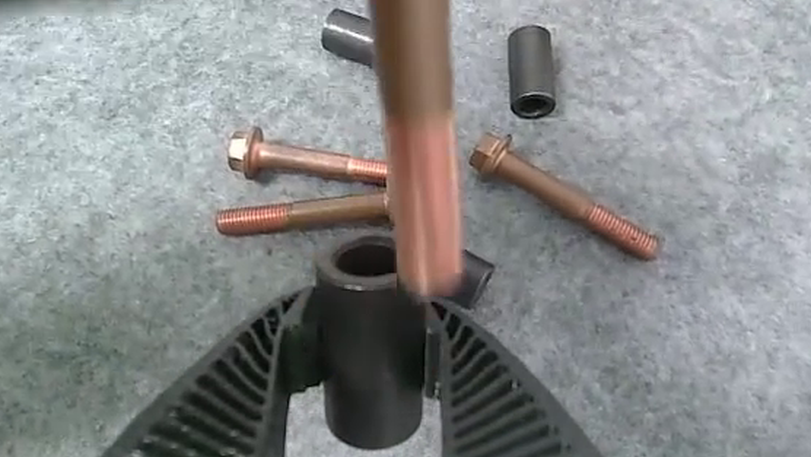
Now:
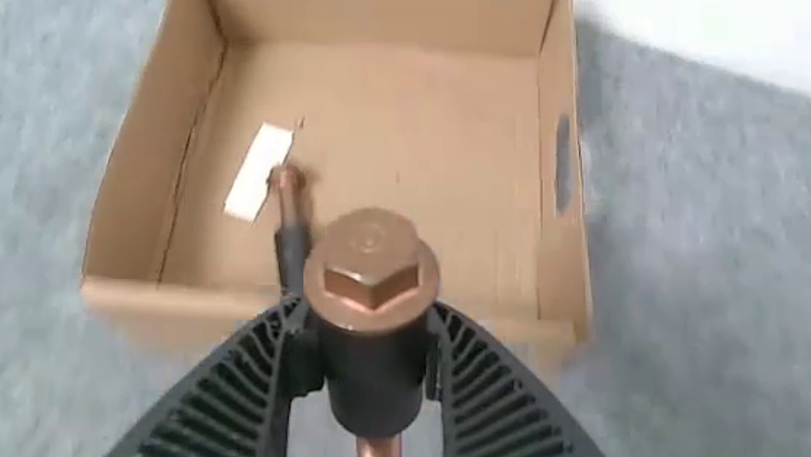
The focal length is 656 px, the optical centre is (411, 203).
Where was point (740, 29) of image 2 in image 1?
out of view
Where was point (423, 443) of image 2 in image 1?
[574, 13]
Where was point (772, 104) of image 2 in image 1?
out of view
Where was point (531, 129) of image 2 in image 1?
out of view
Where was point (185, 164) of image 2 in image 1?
out of view
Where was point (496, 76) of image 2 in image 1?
out of view
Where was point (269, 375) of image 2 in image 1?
on the gripper
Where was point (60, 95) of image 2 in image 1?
out of view
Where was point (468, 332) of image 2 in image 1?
on the gripper
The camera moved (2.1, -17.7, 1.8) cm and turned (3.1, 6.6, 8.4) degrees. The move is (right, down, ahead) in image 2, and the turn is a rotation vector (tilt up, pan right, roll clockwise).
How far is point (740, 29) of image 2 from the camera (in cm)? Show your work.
In image 1: out of view, so can't triangulate
Depth ≈ 35.9 cm
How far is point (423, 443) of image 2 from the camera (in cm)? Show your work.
In image 1: (574, 13)
Lens distortion: small
With the camera's turn undone = (574, 13) rotated by (-3.1, -6.6, -8.4) degrees = (468, 39)
Disparity in y = 39 - 443 = -404 px
Pixels from centre = 39 - 203 = -164 px
Depth = (focal length × move down - pixels from centre × move ahead) / disparity = (656 × (-17.7) - (-164) × 1.8) / (-404) = (-11611.2 - (-295.2)) / (-404) = -11316 / (-404) = 28.0 cm
